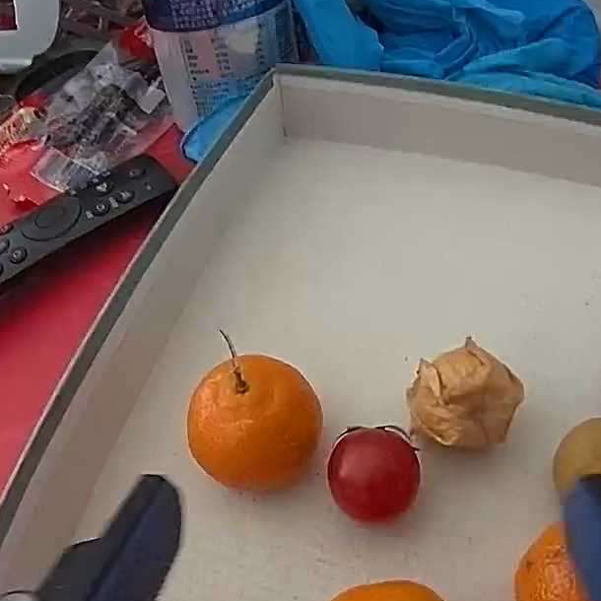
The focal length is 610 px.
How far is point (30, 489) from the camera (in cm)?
13.5
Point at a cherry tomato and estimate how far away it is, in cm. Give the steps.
Location: (372, 474)
Opposite edges: (373, 426), (373, 524)
Span in pixels = 524 - 426 = 98 px
Physical span ~ 2.5 cm
Distance from the camera = focal length * physical span / span in pixels = 610 * 2.5 / 98 = 15.6 cm
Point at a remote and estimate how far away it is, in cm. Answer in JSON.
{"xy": [12, 266], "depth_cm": 20.5}
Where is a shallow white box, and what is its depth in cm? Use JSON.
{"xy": [485, 205], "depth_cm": 22.7}
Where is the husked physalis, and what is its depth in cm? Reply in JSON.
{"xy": [466, 394], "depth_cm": 14.7}
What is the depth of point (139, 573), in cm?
8.6
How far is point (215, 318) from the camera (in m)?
0.199
